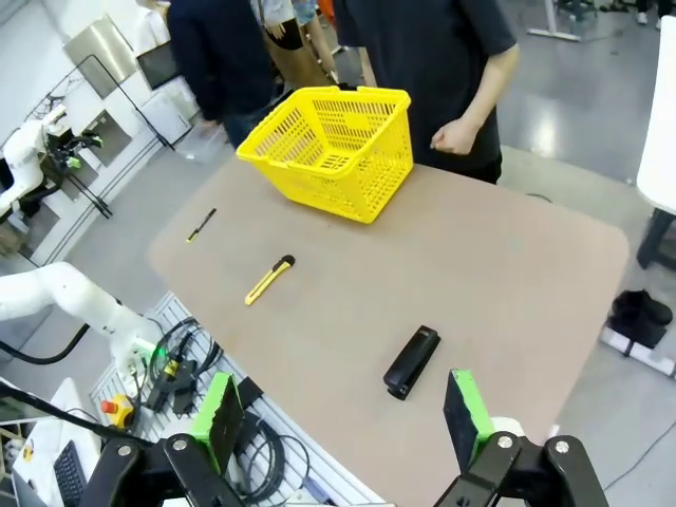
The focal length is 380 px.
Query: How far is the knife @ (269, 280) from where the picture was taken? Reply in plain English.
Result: The knife @ (269, 280) appears at a camera distance of 32.5 inches.
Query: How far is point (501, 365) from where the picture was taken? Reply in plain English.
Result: Point (501, 365) appears at a camera distance of 21.1 inches.
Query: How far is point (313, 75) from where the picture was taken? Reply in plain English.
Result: Point (313, 75) appears at a camera distance of 85.5 inches.
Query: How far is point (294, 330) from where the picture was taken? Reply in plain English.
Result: Point (294, 330) appears at a camera distance of 28.9 inches.
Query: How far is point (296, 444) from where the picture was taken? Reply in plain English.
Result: Point (296, 444) appears at a camera distance of 29.4 inches.
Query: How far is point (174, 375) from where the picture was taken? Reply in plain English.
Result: Point (174, 375) appears at a camera distance of 37.9 inches.
